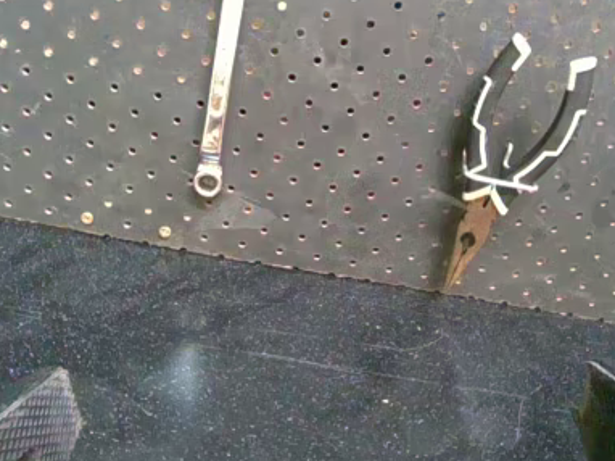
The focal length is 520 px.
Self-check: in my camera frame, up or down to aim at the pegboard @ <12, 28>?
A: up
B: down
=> A: up
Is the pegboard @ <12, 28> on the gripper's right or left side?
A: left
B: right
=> A: left
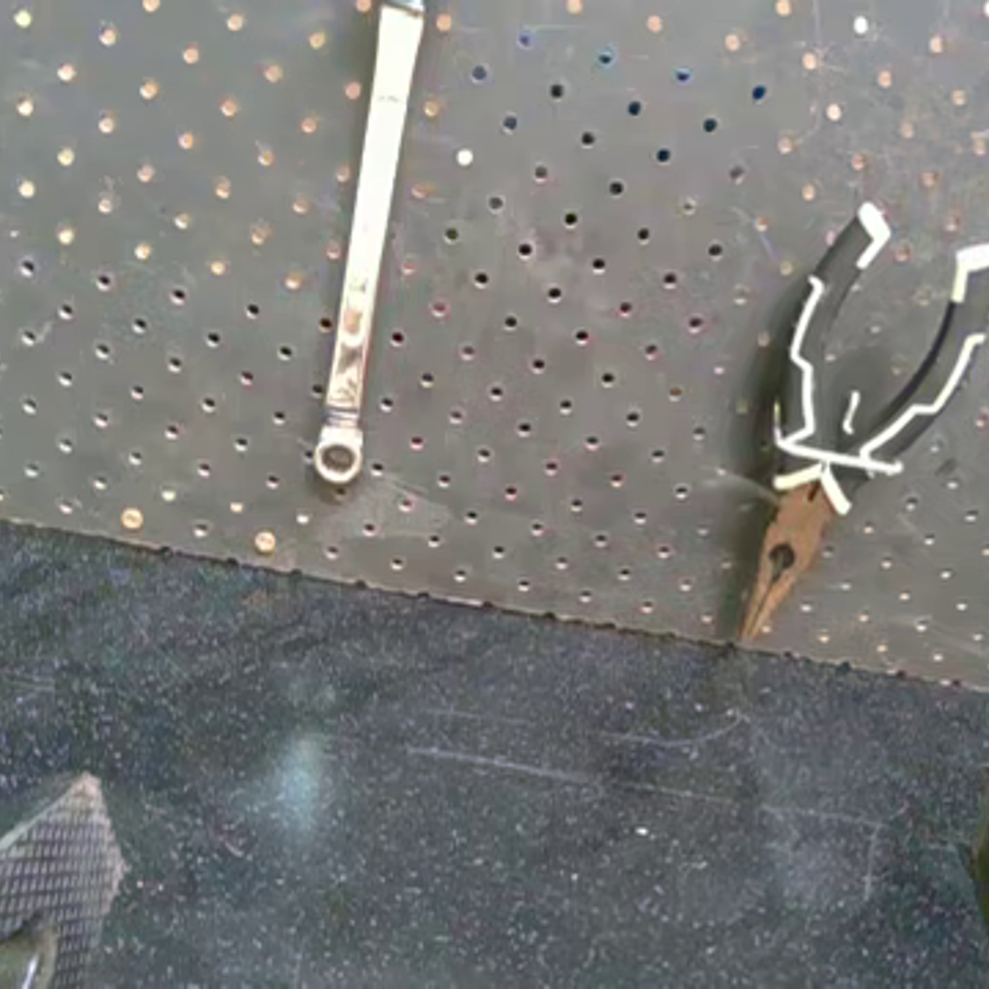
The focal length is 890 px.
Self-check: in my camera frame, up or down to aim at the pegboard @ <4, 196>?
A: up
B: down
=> A: up
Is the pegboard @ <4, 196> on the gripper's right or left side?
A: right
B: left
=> B: left
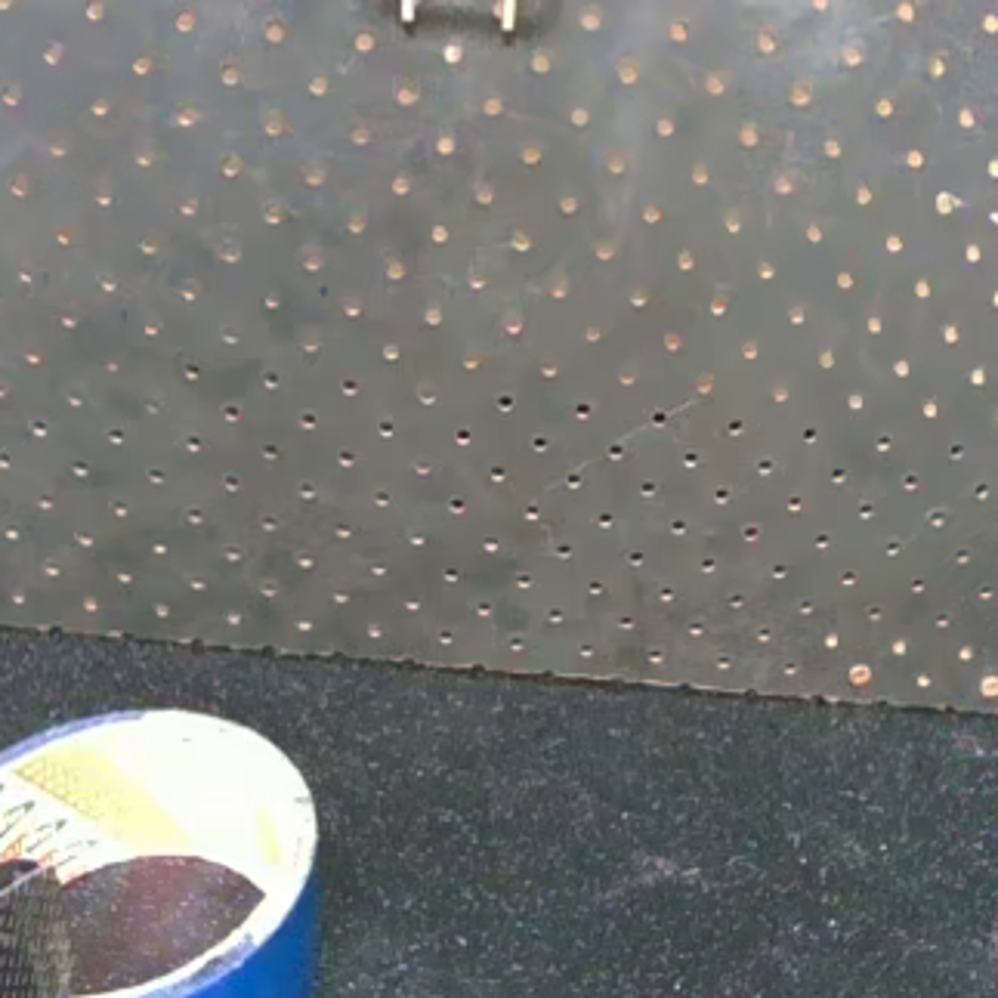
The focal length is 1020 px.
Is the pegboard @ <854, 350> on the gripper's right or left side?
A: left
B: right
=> B: right
